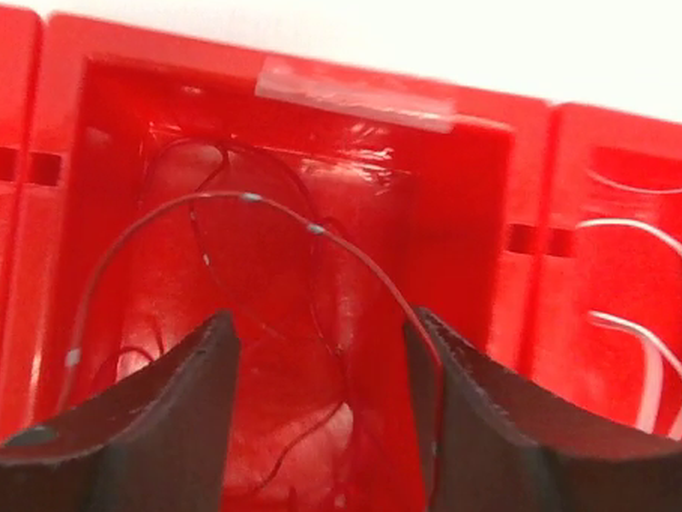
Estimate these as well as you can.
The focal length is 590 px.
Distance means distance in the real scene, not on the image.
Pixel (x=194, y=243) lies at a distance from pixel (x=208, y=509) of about 11 cm.
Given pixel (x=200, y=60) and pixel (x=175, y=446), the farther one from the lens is pixel (x=200, y=60).
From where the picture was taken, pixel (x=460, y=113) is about 14 cm away.
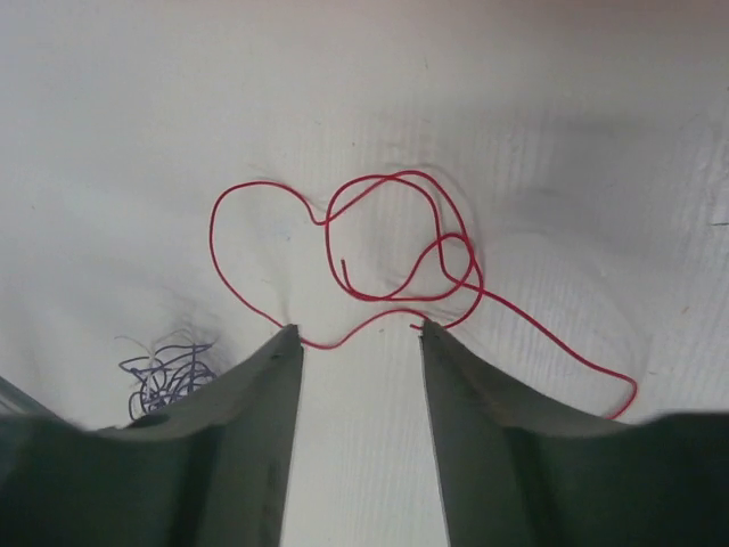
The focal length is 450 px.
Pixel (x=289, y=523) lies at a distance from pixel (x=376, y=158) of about 29 cm.
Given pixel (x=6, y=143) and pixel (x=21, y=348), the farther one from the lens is pixel (x=21, y=348).
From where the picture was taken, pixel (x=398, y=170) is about 22 cm away.
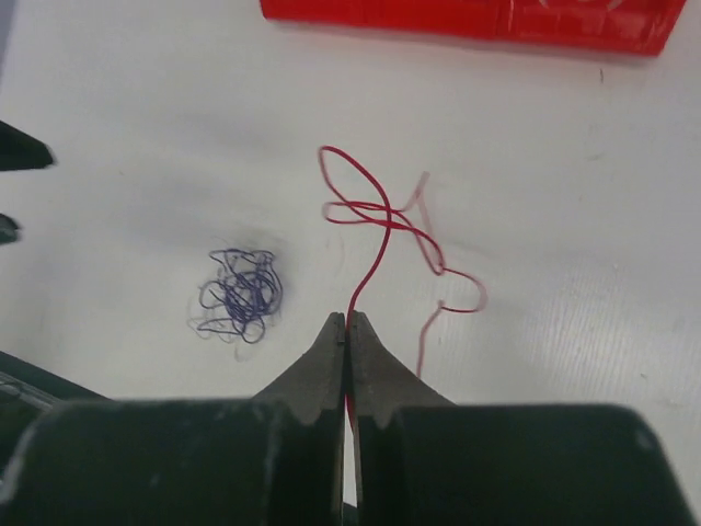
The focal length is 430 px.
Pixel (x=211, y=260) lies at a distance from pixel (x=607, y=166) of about 39 cm.
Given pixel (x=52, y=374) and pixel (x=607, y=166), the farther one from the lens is pixel (x=52, y=374).
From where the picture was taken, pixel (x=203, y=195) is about 48 cm away.
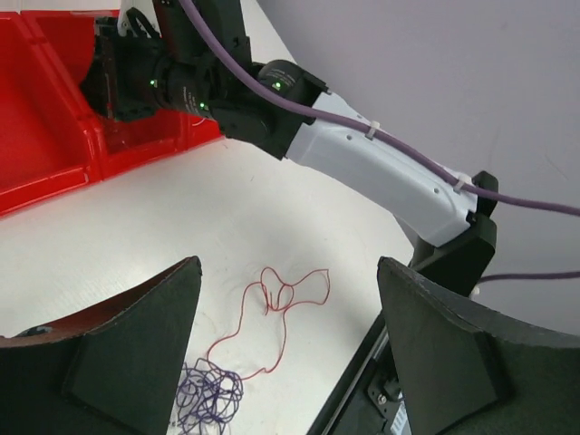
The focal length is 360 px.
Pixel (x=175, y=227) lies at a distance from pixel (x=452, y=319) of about 44 cm.
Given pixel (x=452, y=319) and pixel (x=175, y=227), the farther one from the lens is pixel (x=175, y=227).
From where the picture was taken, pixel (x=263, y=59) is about 69 cm away.
